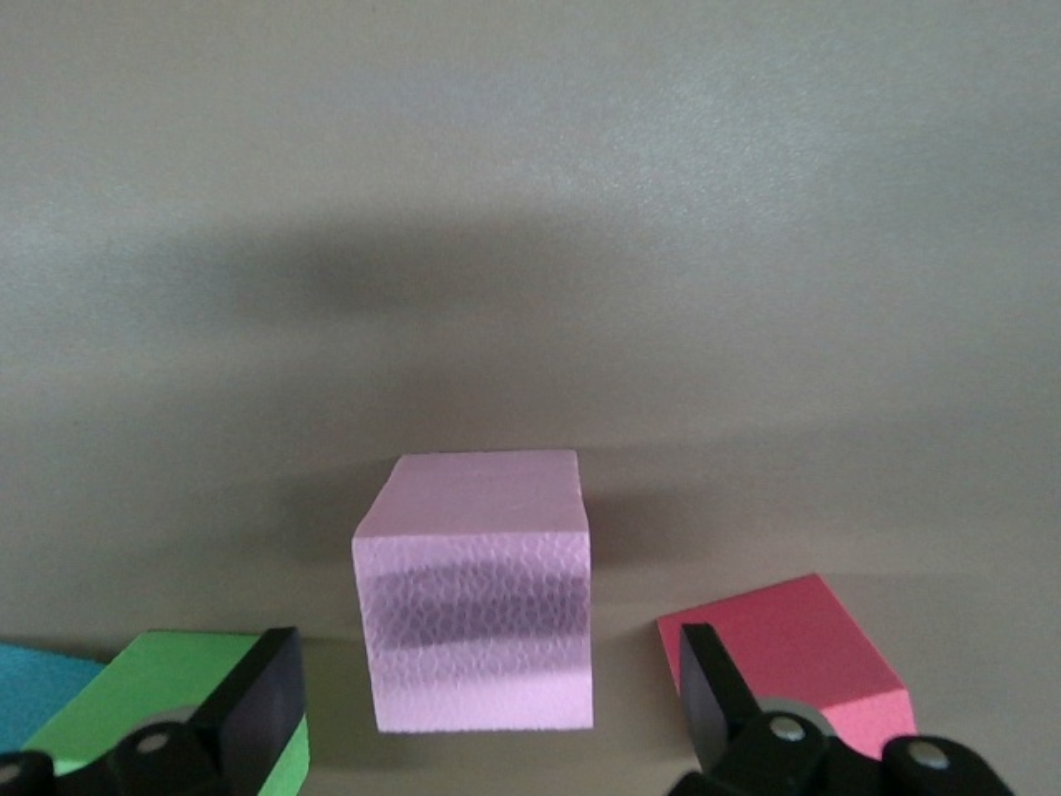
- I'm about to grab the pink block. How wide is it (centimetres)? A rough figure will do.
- 6 cm.
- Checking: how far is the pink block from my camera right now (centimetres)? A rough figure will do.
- 16 cm.
